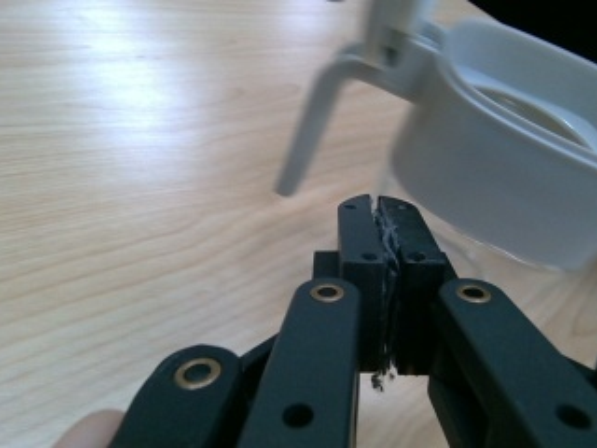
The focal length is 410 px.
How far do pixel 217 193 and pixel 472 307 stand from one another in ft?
0.502

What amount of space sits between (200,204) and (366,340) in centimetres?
13.2

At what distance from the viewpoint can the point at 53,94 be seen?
0.731 ft

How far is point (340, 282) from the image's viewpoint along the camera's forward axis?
78 millimetres

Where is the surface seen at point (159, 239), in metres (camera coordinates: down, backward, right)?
(0.007, -0.176, -0.058)

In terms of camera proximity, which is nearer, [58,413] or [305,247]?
[58,413]

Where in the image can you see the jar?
(536, 176)

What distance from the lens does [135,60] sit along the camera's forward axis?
26.1 centimetres

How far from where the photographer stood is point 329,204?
0.213m

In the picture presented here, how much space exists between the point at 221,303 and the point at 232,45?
0.706 ft

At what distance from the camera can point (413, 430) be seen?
14.3 centimetres

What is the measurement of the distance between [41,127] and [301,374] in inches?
8.05

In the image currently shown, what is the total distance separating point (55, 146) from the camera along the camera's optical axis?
199mm

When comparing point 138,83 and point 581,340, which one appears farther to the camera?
point 138,83

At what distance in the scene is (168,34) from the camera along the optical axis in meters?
0.292

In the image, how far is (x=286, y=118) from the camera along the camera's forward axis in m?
0.256

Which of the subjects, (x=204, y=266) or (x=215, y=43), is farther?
(x=215, y=43)

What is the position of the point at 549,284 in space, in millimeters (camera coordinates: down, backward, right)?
(33, -209, 137)
